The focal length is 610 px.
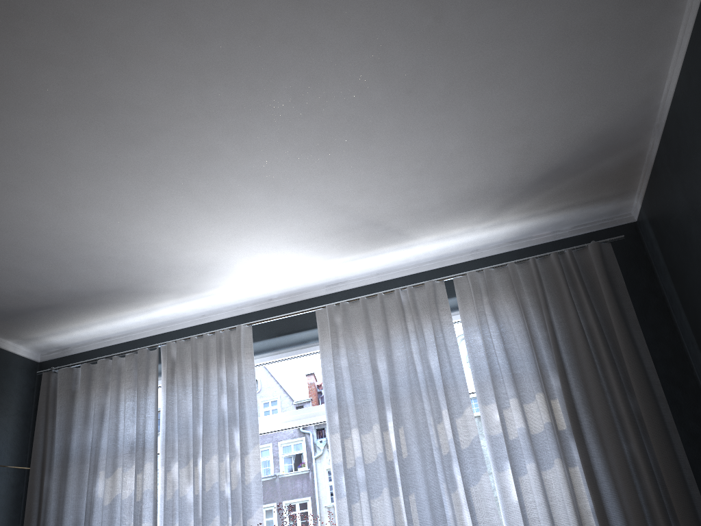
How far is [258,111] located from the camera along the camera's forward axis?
255 cm

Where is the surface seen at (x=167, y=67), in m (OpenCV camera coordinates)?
(-0.69, -0.77, 2.27)

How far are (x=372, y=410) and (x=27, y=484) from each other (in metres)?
2.52

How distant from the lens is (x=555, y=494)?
10.0 feet

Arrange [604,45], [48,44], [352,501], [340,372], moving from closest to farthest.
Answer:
1. [48,44]
2. [604,45]
3. [352,501]
4. [340,372]

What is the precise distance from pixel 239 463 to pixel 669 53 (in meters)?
3.07

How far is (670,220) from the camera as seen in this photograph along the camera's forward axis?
3.13 m

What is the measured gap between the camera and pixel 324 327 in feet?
12.6

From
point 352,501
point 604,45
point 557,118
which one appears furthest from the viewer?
point 352,501

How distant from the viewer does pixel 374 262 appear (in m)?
3.90

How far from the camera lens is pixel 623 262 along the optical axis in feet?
12.0

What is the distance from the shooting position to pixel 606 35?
2.40 metres

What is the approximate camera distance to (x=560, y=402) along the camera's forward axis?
10.7 ft

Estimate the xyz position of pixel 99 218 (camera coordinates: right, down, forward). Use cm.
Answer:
(-128, -27, 309)

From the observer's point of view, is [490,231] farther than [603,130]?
Yes

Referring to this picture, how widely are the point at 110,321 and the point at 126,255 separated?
0.95 meters

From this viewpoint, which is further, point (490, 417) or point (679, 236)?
point (490, 417)

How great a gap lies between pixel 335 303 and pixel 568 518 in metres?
1.77

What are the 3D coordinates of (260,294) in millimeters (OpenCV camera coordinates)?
(-610, 150, 4116)

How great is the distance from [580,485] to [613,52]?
2043 millimetres

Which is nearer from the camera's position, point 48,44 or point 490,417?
point 48,44

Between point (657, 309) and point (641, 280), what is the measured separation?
0.20 metres

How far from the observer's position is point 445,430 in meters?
3.37
